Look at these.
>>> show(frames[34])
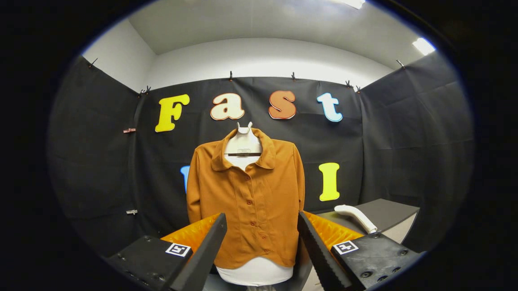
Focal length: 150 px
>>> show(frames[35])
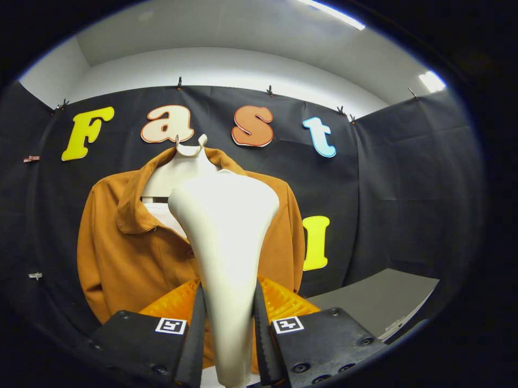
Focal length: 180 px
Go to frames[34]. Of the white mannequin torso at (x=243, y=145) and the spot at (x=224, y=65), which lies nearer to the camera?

The white mannequin torso at (x=243, y=145) is the nearer one.

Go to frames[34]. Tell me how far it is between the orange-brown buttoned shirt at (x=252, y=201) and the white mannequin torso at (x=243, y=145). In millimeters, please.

Somewhere around 229 mm.

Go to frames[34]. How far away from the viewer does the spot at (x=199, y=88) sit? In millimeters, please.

1080 mm.

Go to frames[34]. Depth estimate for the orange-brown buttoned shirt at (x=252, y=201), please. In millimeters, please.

The orange-brown buttoned shirt at (x=252, y=201) sits about 467 mm away.

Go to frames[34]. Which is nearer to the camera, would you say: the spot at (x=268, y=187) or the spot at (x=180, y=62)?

That would be the spot at (x=268, y=187).

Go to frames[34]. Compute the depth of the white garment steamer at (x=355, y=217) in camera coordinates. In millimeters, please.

Close to 408 mm.

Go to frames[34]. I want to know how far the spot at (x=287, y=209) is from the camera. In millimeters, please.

About 476 mm.

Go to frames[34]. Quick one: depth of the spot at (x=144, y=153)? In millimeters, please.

Close to 962 mm.

